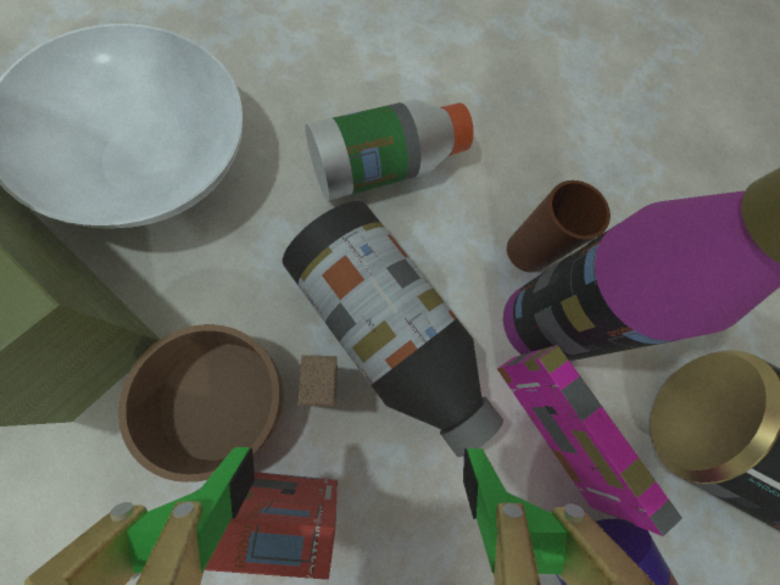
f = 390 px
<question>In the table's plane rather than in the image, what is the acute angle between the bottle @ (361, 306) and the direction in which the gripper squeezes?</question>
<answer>approx. 52 deg</answer>
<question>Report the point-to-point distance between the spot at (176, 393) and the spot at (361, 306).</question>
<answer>approx. 115 millimeters</answer>
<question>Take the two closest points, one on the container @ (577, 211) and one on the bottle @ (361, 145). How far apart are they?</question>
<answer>approx. 59 millimeters</answer>
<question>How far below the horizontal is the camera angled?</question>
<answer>approx. 72 deg</answer>
